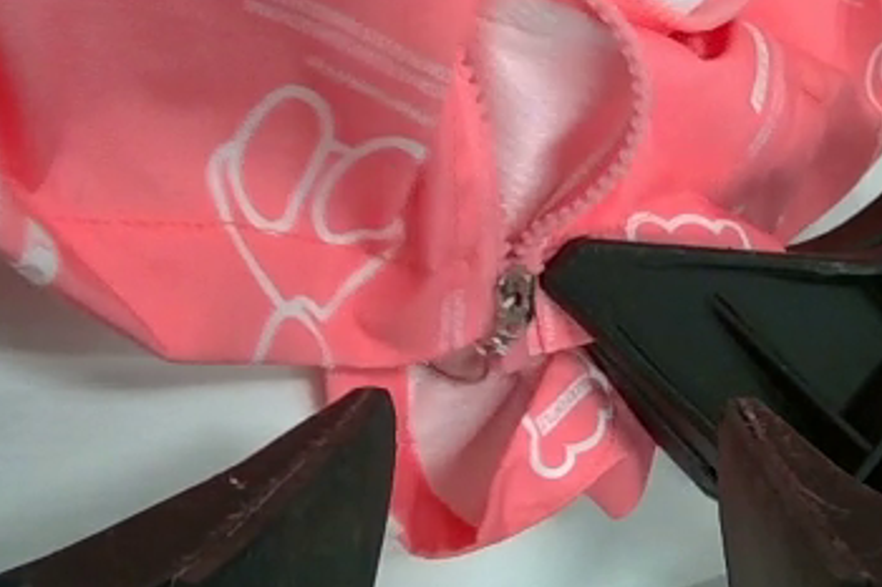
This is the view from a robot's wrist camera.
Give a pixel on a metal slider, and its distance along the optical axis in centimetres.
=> (510, 311), 20 centimetres
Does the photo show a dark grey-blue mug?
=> No.
